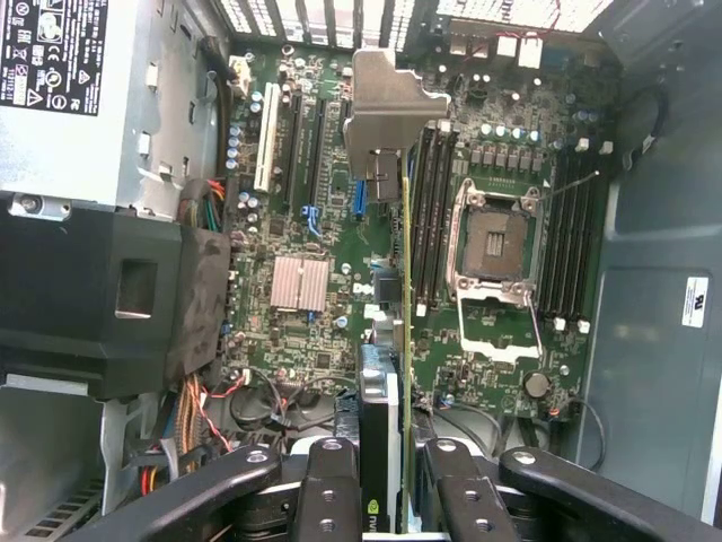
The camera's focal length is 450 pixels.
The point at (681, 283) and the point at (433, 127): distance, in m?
Estimated: 0.205 meters.
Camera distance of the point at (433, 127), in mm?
Roughly 354 millimeters from the viewpoint.
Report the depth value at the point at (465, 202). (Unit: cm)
It's 37.1 centimeters away.
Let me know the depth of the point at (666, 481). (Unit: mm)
Somewhere near 267 millimeters.
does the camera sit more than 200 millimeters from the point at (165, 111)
Yes.
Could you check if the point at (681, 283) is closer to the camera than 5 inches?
No.
